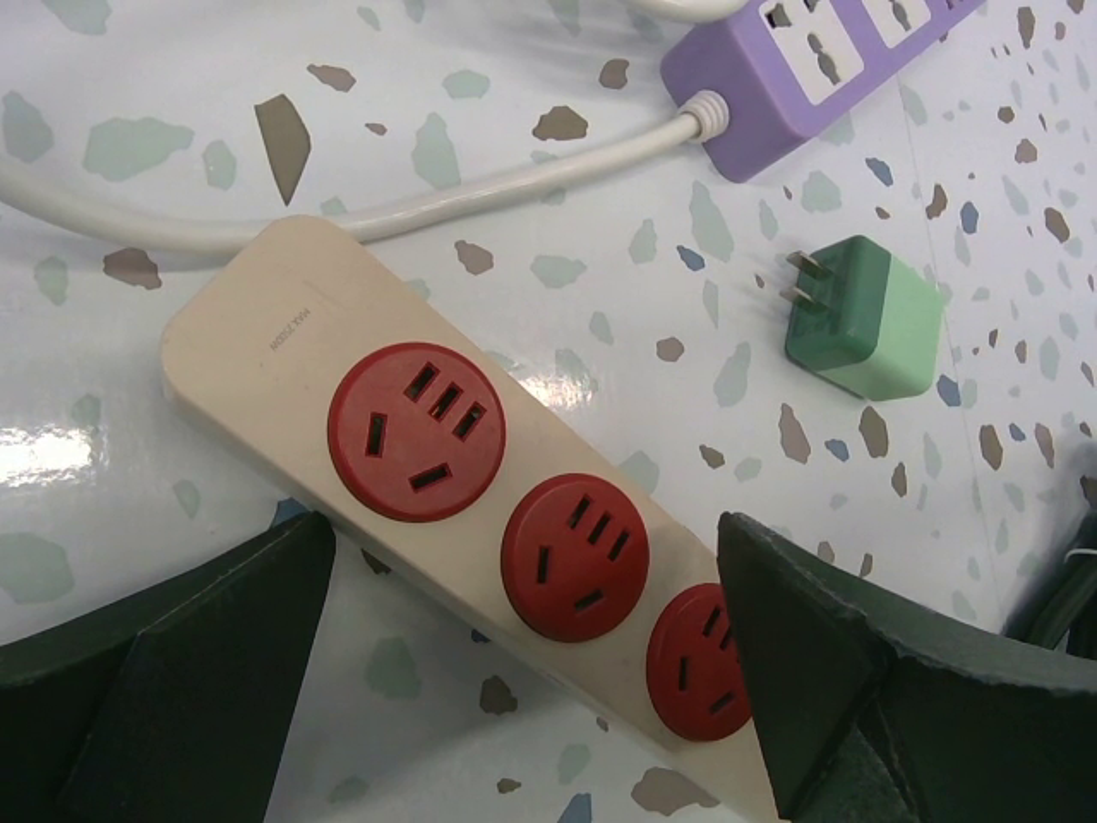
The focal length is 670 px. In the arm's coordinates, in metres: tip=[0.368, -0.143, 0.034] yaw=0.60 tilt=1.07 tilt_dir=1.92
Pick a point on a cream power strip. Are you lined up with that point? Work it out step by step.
Cream power strip: pixel (305, 359)
Where the gripper would land if it went straight down: (522, 527)
Offset right in the image ≈ -0.048 m
Offset up in the image ≈ 0.031 m
Image right, in the arm's axes = (cos(yaw), sin(yaw)) = (cos(0.60), sin(0.60)) = (0.825, 0.565)
Image up, in the arm's axes = (-sin(yaw), cos(yaw)) = (-0.565, 0.825)
Move = offset right × image right + offset up × image up = -0.048 × (0.825, 0.565) + 0.031 × (-0.565, 0.825) = (-0.057, -0.002) m
Target = tip + move = (0.368, -0.143) + (-0.057, -0.002) = (0.311, -0.145) m
Distance to move = √((-0.057)² + (-0.002)²) = 0.057 m
Lined up (within 0.02 m)? 0.057 ≥ 0.02, so no
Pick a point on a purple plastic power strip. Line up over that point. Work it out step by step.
Purple plastic power strip: pixel (732, 59)
Where the gripper would land if it went straight down: (522, 527)
Offset right in the image ≈ 0.062 m
Offset up in the image ≈ 0.135 m
Image right, in the arm's axes = (cos(yaw), sin(yaw)) = (cos(0.60), sin(0.60)) = (0.825, 0.565)
Image up, in the arm's axes = (-sin(yaw), cos(yaw)) = (-0.565, 0.825)
Move = offset right × image right + offset up × image up = 0.062 × (0.825, 0.565) + 0.135 × (-0.565, 0.825) = (-0.025, 0.146) m
Target = tip + move = (0.368, -0.143) + (-0.025, 0.146) = (0.343, 0.003) m
Distance to move = √((-0.025)² + 0.146²) = 0.148 m
Lined up before the move (within 0.02 m)? 0.148 ≥ 0.02, so no
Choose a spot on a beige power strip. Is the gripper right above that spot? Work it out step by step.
Beige power strip: pixel (261, 350)
Where the gripper would land if it went straight down: (522, 527)
Offset right in the image ≈ -0.056 m
Offset up in the image ≈ 0.032 m
Image right, in the arm's axes = (cos(yaw), sin(yaw)) = (cos(0.60), sin(0.60)) = (0.825, 0.565)
Image up, in the arm's axes = (-sin(yaw), cos(yaw)) = (-0.565, 0.825)
Move = offset right × image right + offset up × image up = -0.056 × (0.825, 0.565) + 0.032 × (-0.565, 0.825) = (-0.064, -0.005) m
Target = tip + move = (0.368, -0.143) + (-0.064, -0.005) = (0.304, -0.148) m
Distance to move = √((-0.064)² + (-0.005)²) = 0.064 m
Lined up (within 0.02 m)? 0.064 ≥ 0.02, so no
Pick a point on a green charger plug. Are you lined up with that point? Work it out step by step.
Green charger plug: pixel (866, 321)
Where the gripper would land if it went straight down: (522, 527)
Offset right in the image ≈ 0.113 m
Offset up in the image ≈ 0.063 m
Image right, in the arm's axes = (cos(yaw), sin(yaw)) = (cos(0.60), sin(0.60)) = (0.825, 0.565)
Image up, in the arm's axes = (-sin(yaw), cos(yaw)) = (-0.565, 0.825)
Move = offset right × image right + offset up × image up = 0.113 × (0.825, 0.565) + 0.063 × (-0.565, 0.825) = (0.058, 0.116) m
Target = tip + move = (0.368, -0.143) + (0.058, 0.116) = (0.426, -0.027) m
Distance to move = √(0.058² + 0.116²) = 0.130 m
Lined up (within 0.02 m)? 0.130 ≥ 0.02, so no
